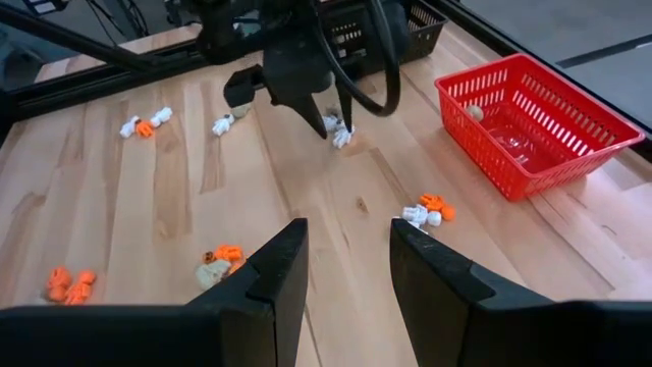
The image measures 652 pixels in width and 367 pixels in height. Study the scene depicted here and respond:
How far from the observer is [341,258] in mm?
300

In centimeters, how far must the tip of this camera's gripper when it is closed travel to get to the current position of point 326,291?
18.9

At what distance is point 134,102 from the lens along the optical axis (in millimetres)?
519

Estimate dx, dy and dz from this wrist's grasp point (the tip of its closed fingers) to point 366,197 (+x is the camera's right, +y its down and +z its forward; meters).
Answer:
(0.033, -0.003, 0.231)

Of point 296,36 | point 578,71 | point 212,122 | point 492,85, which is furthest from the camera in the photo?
point 578,71

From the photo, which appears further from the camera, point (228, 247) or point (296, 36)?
point (228, 247)

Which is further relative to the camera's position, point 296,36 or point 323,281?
point 323,281

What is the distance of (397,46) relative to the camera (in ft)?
0.947

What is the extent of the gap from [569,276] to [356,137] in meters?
0.246

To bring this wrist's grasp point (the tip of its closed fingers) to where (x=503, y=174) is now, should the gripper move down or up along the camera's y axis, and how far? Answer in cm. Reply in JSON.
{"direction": "up", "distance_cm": 2.5}

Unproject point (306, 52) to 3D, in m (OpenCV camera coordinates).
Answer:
(-0.013, -0.100, 0.255)

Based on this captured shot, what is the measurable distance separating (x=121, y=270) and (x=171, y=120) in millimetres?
232

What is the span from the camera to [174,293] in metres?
0.300

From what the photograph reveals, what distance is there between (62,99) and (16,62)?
3063 mm

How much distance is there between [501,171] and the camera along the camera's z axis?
0.988 feet

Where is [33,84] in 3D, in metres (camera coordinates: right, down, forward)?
(-0.496, -0.167, 0.560)

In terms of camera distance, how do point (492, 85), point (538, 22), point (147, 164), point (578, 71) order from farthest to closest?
point (538, 22) > point (578, 71) > point (147, 164) > point (492, 85)

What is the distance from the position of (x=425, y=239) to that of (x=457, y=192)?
0.262 metres

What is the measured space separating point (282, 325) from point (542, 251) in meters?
0.290

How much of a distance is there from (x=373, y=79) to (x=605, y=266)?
33.6cm

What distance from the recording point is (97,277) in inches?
12.67

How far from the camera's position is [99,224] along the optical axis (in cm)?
36.5

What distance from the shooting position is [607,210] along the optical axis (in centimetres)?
29.4

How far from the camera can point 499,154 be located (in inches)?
11.36

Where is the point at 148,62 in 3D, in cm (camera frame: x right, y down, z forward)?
(-28.6, -19.4, 53.6)

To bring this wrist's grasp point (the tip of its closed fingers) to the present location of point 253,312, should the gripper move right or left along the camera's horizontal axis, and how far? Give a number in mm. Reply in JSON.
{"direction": "left", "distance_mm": 22}

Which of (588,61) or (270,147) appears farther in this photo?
(588,61)
